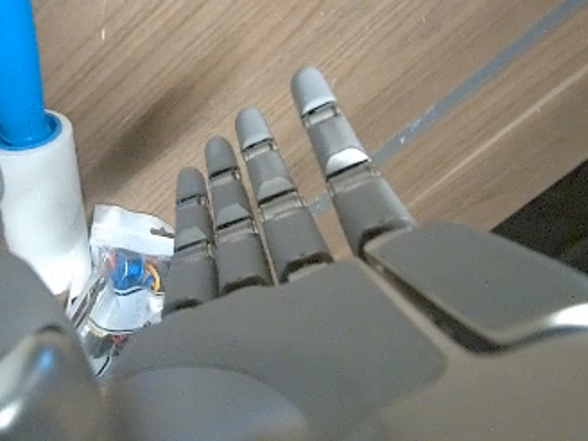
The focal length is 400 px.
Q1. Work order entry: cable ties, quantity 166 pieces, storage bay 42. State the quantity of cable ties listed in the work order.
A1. The work order lists 166 pieces of cable ties.

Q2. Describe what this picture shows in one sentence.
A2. A grey robotic hand with jointed fingers reaches over a brown wood-grain surface, beside a white cylinder with a blue tube and a clear plastic packet of small colourful items.

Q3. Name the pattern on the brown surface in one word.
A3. Woodgrain

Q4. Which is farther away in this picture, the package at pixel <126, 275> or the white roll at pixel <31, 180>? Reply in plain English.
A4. Of the package at pixel <126, 275> and the white roll at pixel <31, 180>, the more remote from the camera is the package.

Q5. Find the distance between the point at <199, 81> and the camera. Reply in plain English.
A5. The distance between the camera and the point at <199, 81> comes out to 25.3 cm.

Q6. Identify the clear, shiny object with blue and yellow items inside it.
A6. It is a small clear plastic packet.

